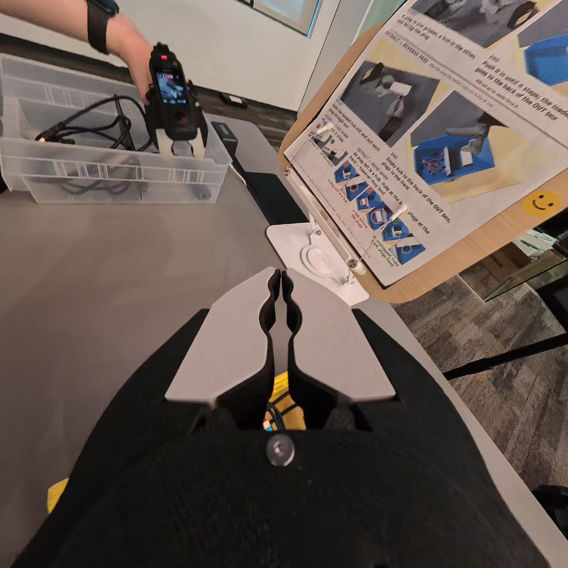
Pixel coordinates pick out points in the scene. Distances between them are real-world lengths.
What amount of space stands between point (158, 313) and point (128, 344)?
0.168ft

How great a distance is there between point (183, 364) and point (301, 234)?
491 mm

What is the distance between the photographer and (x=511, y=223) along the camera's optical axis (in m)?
0.237

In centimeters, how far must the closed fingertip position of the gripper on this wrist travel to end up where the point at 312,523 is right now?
11.5

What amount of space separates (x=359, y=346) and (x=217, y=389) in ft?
0.152

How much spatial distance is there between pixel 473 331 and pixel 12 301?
2.459 m

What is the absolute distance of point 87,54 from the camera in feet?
6.408

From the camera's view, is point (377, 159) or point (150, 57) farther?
point (150, 57)

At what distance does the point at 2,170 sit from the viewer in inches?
11.39

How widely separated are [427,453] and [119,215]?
47.2cm

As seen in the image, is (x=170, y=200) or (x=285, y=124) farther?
(x=285, y=124)

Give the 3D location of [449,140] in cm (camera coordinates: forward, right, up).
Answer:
(26.7, 18.6, 16.1)

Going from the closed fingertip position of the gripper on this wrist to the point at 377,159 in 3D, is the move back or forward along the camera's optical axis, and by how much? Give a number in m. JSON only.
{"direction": "forward", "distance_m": 0.171}

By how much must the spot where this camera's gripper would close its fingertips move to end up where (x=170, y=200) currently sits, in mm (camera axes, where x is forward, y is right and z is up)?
(290, -206, 145)

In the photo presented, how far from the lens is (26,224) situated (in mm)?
322

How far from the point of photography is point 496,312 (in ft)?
7.322

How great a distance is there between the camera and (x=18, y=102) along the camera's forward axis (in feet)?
1.242

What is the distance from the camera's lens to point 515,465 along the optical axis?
1.298 m

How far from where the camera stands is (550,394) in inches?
71.01

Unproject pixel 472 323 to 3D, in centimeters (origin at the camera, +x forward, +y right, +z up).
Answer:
(195.8, 154.7, -32.2)

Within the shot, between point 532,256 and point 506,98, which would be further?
point 532,256

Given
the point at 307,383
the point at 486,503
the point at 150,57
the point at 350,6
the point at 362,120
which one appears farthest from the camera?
the point at 350,6

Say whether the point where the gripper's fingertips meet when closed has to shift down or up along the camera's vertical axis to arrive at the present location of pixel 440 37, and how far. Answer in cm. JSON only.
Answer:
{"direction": "up", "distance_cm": 27.9}

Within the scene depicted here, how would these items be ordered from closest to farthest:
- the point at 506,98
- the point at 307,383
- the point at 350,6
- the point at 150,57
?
the point at 307,383
the point at 506,98
the point at 150,57
the point at 350,6

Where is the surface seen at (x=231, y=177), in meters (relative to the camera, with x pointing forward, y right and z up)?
(0.565, -0.125, 0.253)

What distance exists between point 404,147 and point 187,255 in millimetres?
346

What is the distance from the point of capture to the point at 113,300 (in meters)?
0.310
